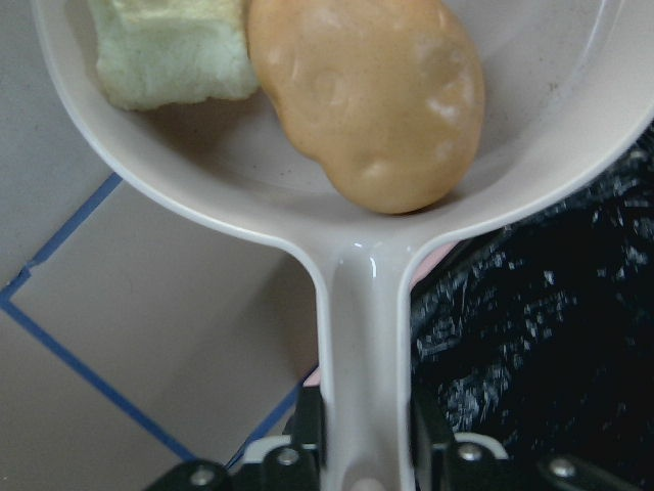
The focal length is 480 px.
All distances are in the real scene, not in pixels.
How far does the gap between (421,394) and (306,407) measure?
3.6 centimetres

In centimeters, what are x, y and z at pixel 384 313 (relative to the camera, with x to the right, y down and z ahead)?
(1.7, 2.1, 14.9)

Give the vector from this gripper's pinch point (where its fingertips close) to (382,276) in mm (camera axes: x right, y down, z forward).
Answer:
(5, -48, -9)

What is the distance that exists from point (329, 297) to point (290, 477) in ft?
0.187

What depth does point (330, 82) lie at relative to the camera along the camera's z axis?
0.151m

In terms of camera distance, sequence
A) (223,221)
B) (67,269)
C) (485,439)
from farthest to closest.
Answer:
(67,269), (223,221), (485,439)

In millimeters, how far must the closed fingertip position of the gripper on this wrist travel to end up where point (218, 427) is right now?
298

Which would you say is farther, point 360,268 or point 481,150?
point 481,150

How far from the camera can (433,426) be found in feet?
0.427

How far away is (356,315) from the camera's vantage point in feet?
0.499

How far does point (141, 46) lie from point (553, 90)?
154 mm

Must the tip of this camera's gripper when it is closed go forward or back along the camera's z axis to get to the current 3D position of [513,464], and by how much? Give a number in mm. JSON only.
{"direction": "back", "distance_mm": 47}

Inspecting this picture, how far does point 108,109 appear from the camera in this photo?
0.167 metres

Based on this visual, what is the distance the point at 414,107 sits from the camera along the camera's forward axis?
150mm

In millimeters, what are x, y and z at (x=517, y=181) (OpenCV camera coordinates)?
(66, -22, 166)

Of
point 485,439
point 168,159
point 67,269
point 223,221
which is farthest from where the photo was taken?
point 67,269

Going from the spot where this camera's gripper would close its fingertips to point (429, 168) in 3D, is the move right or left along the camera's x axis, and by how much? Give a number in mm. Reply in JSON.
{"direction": "right", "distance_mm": 21}

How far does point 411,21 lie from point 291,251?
7.9cm

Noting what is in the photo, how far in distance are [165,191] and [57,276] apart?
31.9 centimetres

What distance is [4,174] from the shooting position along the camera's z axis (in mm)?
405

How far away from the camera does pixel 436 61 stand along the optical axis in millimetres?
148

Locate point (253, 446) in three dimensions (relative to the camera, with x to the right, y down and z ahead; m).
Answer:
(-0.019, 0.051, 0.120)

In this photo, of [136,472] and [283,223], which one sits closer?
[283,223]

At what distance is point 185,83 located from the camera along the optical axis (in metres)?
0.173

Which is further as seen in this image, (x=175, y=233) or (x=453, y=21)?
(x=175, y=233)

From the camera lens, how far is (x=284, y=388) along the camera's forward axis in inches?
16.52

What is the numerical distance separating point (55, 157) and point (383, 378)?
0.379 metres
